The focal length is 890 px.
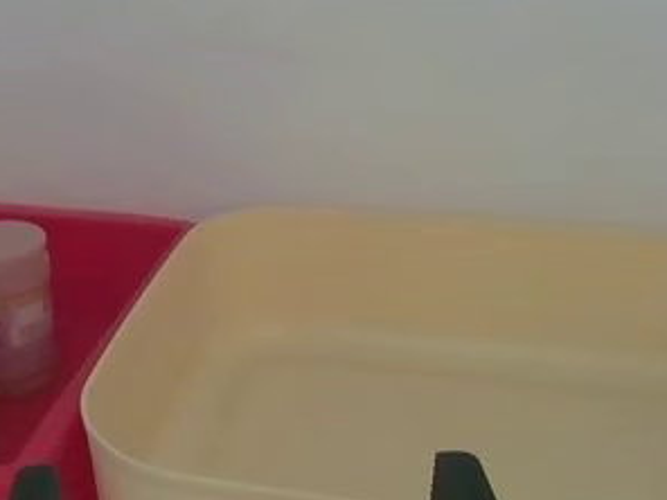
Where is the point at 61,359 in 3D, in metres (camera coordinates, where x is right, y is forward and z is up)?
(-0.146, 0.463, -0.059)

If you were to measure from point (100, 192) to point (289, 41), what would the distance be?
148 mm

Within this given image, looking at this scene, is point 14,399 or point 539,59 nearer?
point 14,399

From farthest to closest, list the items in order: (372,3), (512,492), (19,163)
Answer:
(19,163) → (372,3) → (512,492)

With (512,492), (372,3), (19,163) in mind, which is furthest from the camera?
(19,163)

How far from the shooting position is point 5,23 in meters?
0.499

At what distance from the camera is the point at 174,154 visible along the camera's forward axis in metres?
0.523

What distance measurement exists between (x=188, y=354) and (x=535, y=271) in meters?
0.192

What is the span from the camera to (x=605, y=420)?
0.461m

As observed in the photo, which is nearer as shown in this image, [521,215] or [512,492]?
[512,492]

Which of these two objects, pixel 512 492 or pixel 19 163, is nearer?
pixel 512 492

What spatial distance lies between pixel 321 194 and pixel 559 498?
215mm

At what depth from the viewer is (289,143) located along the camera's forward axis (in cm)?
51.6

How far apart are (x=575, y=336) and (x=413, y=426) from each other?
0.116 metres

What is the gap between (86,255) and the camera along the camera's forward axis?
0.493m

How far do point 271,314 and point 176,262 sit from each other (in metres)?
0.098

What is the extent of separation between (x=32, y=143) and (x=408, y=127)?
0.738 ft

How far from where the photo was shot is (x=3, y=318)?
1.345 ft

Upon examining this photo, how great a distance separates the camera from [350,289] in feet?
1.659

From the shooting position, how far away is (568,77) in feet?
1.596

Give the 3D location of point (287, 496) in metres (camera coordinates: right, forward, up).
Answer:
(-0.014, 0.264, -0.074)

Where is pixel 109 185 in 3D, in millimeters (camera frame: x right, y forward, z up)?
(-137, 533, 40)

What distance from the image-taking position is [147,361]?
0.384 m
